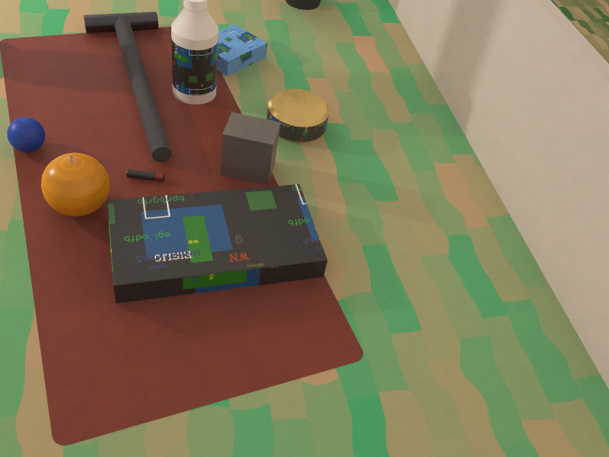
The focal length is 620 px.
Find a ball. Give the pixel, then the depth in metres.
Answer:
(26,134), 0.741 metres

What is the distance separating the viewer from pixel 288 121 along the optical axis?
830mm

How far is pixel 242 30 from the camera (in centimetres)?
98.5

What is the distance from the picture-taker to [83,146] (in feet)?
2.60

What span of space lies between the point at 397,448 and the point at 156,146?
45.3 centimetres

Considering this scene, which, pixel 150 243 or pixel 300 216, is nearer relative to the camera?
pixel 150 243

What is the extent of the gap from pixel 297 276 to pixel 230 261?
0.253 feet

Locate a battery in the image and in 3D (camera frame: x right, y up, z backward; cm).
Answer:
(145, 175), at (-19.3, 6.4, -75.8)

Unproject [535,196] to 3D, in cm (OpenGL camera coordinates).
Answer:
(28.0, 3.8, -75.5)

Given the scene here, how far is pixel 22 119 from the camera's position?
2.451ft

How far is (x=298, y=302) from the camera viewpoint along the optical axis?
0.67 metres

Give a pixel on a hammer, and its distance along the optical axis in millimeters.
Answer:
[136,71], 874 millimeters

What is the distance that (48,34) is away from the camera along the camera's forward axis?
3.125 ft

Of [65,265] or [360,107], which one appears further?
[360,107]

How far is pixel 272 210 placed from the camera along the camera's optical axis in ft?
2.35

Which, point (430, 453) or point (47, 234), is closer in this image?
point (430, 453)

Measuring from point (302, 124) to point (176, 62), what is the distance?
191 millimetres

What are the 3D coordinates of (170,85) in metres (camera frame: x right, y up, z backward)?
(-0.195, 0.207, -0.905)

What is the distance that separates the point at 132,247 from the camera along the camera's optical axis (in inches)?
25.61

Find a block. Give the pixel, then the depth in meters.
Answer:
(249, 148), 0.750 meters

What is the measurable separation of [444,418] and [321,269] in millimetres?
200
